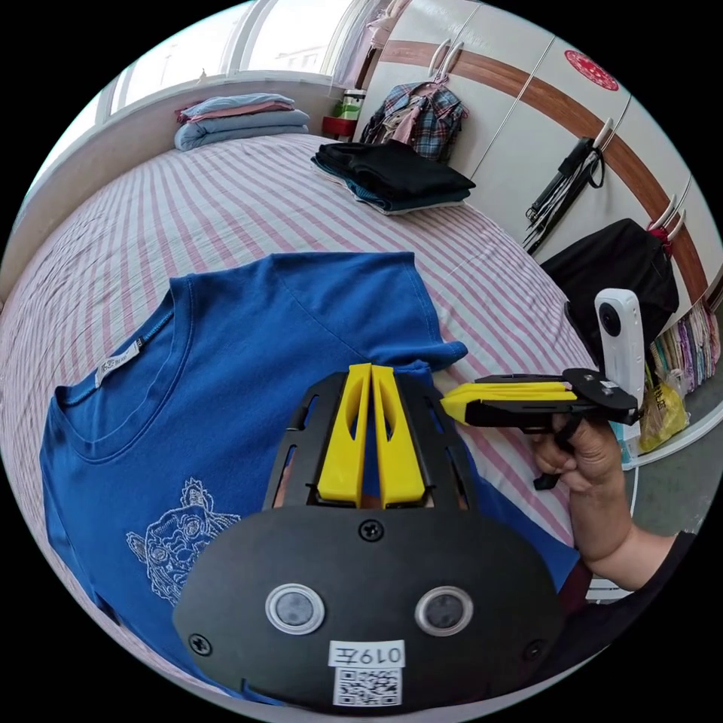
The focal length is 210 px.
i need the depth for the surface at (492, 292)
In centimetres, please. Roughly 35.7 centimetres from the viewpoint.
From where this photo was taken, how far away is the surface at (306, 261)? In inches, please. Maybe 10.4 inches.
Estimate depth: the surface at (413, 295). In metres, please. Around 0.287 metres.
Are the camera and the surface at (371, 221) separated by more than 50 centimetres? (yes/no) no
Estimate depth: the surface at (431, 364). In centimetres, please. Depth: 23.3 centimetres.
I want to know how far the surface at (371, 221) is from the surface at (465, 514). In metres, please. Estimated: 0.465 metres.
